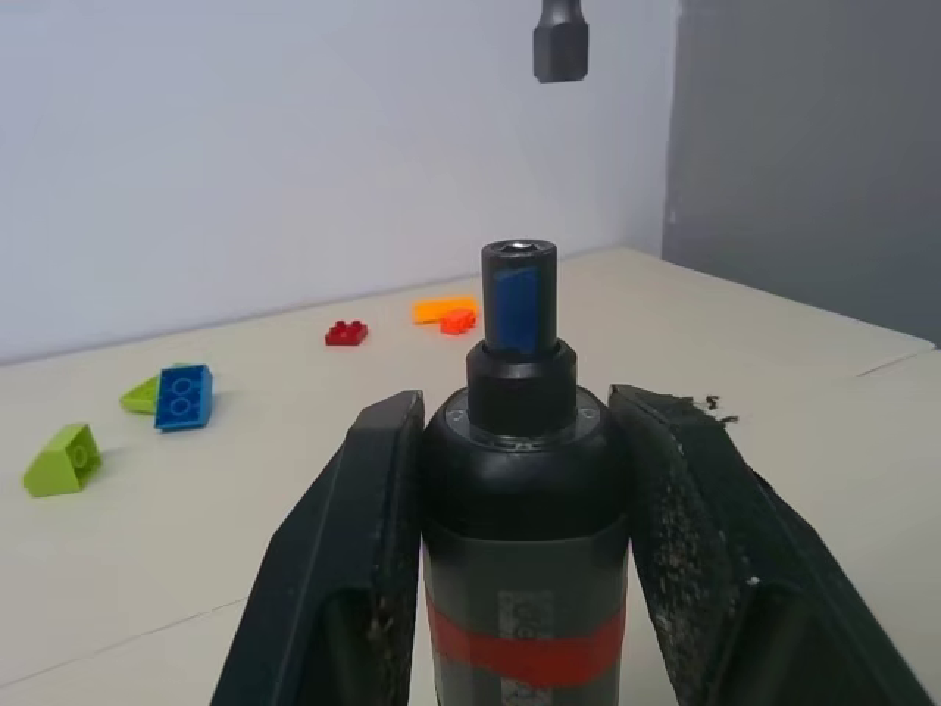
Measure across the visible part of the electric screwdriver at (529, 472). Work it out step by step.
True span ~ 2.9 cm
Endpoints: (425, 472), (627, 472)
Span in the image = 627 - 425 = 202 px
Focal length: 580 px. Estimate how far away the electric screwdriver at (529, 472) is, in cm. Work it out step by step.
Depth = focal length * true span / span in the image = 580 * 2.9 / 202 = 8.3 cm
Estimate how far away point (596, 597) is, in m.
0.085
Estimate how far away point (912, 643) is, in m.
0.214
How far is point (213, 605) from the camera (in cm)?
25.7
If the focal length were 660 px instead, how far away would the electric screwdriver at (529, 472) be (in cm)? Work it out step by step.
Depth = focal length * true span / span in the image = 660 * 2.9 / 202 = 9.5 cm
